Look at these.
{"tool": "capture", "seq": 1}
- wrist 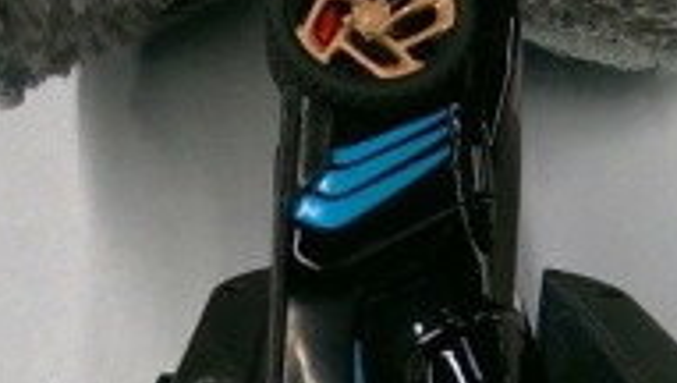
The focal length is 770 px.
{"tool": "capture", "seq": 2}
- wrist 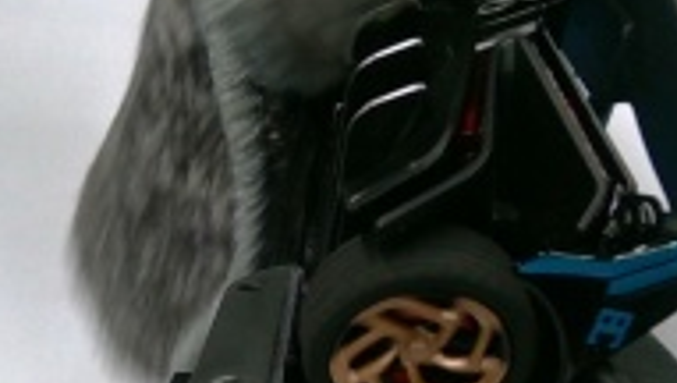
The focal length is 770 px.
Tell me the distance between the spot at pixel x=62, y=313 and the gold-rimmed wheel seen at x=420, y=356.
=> Around 7.6 inches.
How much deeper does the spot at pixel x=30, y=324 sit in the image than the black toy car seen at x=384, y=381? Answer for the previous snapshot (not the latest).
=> Around 2.6 inches.
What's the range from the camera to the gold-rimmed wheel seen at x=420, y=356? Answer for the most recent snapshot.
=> Around 3.0 inches.
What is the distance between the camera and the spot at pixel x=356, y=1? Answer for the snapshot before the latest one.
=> Around 2.8 inches.
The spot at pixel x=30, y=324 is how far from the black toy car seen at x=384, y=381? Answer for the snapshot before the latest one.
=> Around 3.5 inches.
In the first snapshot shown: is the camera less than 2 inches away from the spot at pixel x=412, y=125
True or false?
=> False.
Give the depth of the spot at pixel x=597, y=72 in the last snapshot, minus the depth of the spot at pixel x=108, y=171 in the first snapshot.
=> -2.3 inches.
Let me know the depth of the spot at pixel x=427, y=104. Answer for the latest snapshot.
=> Around 3.1 inches.
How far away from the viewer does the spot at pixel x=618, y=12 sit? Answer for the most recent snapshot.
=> Around 3.4 inches.
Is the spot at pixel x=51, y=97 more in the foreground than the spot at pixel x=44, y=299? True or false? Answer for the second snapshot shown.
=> False.
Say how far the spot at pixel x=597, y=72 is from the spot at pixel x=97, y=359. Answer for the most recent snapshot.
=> Around 7.2 inches.
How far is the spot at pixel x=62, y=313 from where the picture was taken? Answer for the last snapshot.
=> Around 9.5 inches.
